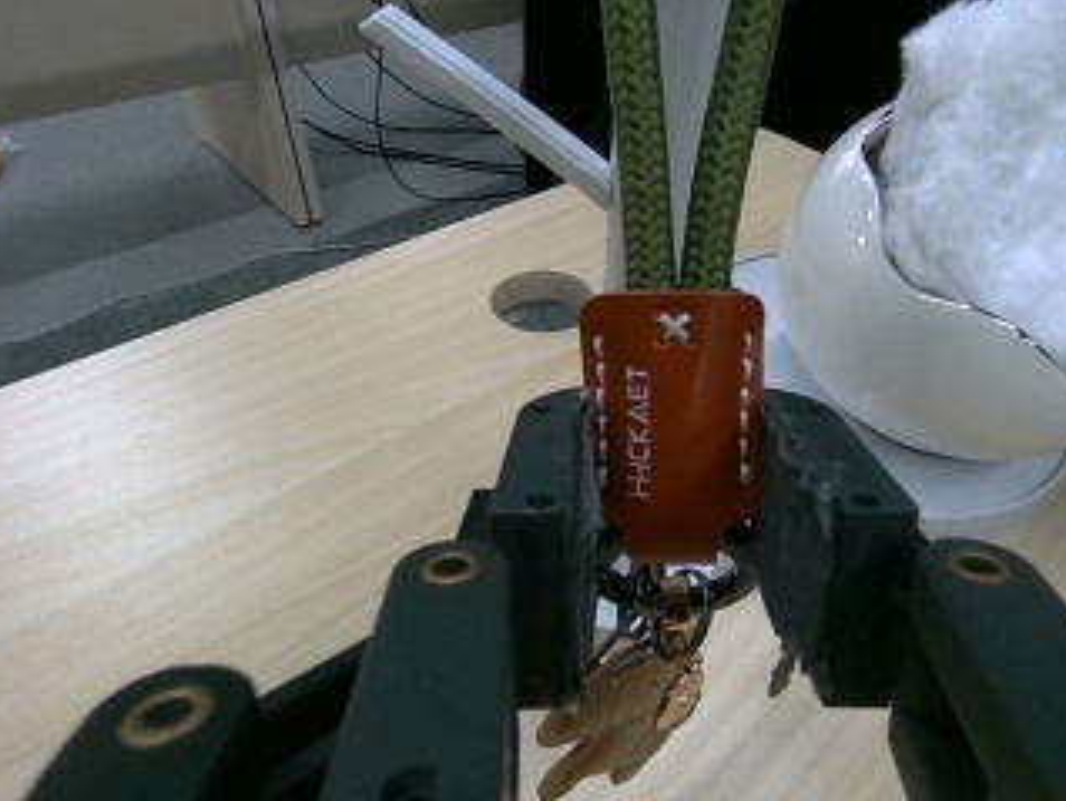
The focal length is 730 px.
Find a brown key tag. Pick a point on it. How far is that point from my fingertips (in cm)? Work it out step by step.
Where the fingertips would meet: pixel (678, 447), depth ≈ 11.4 cm
Brown key tag: pixel (692, 487), depth ≈ 9.1 cm
Forward = object depth − fingertip depth = 9.1 − 11.4 = -2.3 cm
Right of the fingertips ≈ 0.0 cm
Down from the fingertips ≈ 0.4 cm
Straight-line distance = √(forward² + right² + down²) = √((-2.3)² + 0.0² + 0.4²) = 2.3 cm
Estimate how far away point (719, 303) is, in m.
0.09
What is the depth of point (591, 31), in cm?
124.4
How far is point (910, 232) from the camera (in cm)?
20.5
